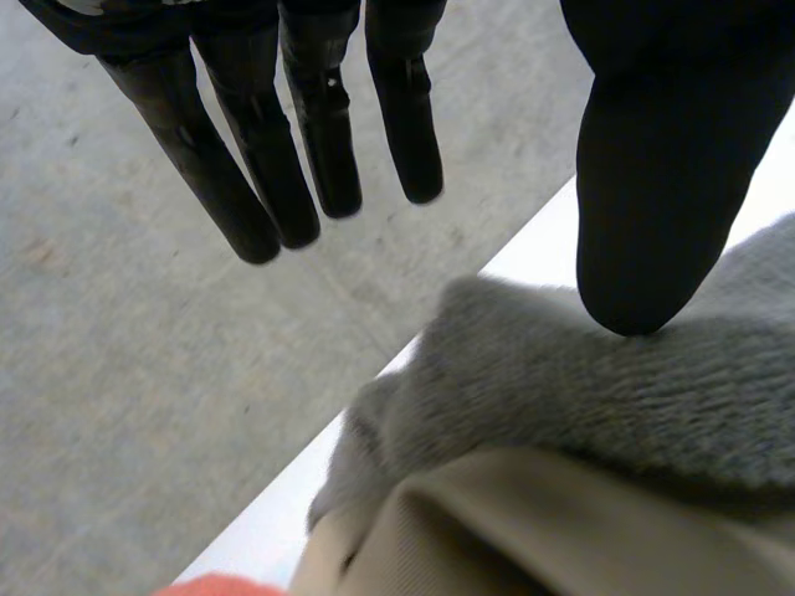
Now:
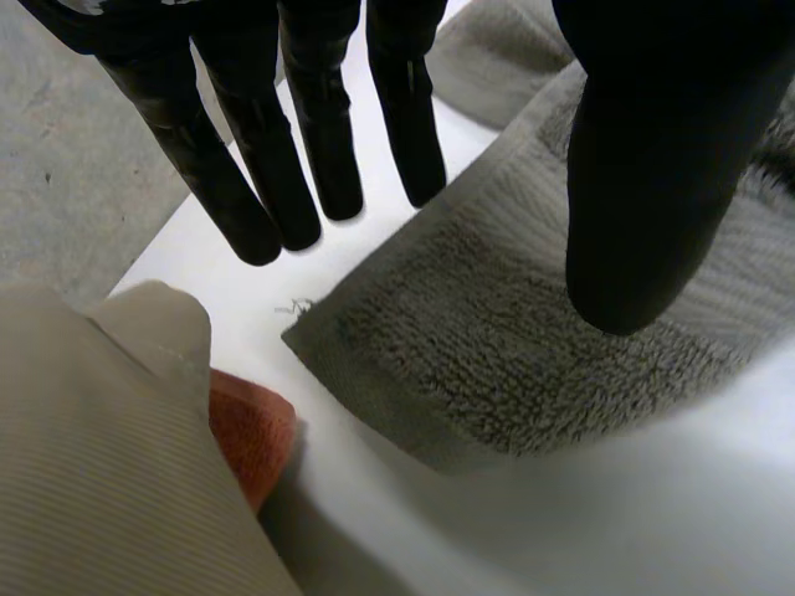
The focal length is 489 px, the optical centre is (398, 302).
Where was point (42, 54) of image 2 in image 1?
[263, 338]
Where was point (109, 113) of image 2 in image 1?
[291, 370]
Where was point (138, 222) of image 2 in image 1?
[292, 441]
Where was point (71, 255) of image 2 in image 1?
[247, 460]
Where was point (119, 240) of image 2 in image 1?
[278, 452]
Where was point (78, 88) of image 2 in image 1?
[277, 356]
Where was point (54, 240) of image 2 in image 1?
[239, 450]
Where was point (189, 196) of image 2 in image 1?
[328, 425]
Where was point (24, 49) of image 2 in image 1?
[254, 336]
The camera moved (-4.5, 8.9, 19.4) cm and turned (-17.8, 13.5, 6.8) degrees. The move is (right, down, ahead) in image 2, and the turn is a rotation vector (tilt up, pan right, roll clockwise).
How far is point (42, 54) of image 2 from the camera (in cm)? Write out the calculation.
In image 1: (263, 338)
Lens distortion: small
Without the rotation = (263, 338) rotated by (17.8, -13.5, -6.8) degrees = (119, 205)
Parallax in y = 205 - 54 = 151 px
Pixels from centre = 205 - 302 = -97 px
Depth = (focal length * move down - pixels from centre * move ahead) / parallax = (489 * 8.9 - (-97) * 19.4) / 151 = (4352.1 - (-1881.8)) / 151 = 6233.9 / 151 = 41.3 cm
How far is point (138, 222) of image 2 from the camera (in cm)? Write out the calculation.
In image 1: (292, 441)
Lens distortion: small
Without the rotation = (292, 441) rotated by (17.8, -13.5, -6.8) degrees = (179, 309)
Parallax in y = 309 - 222 = 87 px
Pixels from centre = 309 - 302 = 7 px
Depth = (focal length * move down - pixels from centre * move ahead) / parallax = (489 * 8.9 - 7 * 19.4) / 87 = (4352.1 - 135.8) / 87 = 4216.3 / 87 = 48.5 cm
